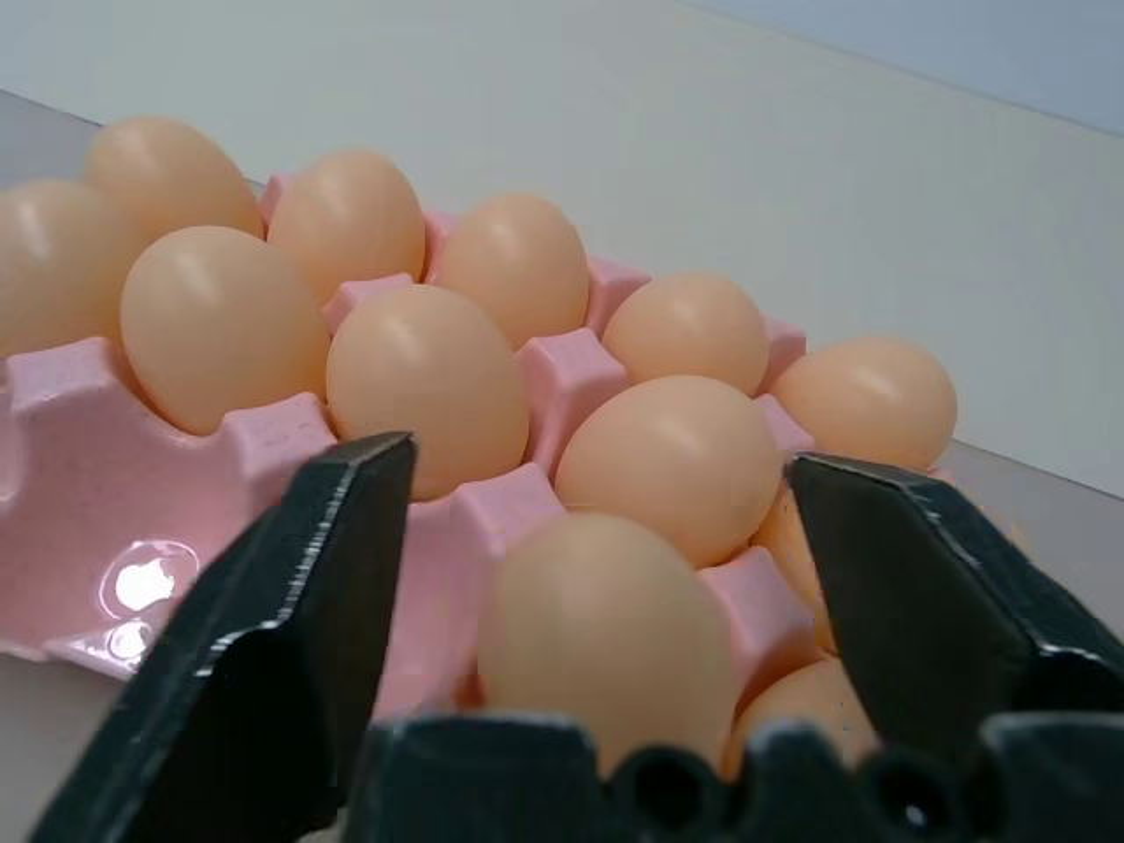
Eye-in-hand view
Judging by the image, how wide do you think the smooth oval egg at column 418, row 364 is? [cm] I'd put it at 3.7 cm.
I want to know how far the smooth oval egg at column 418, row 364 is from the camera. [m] That's 0.129 m.
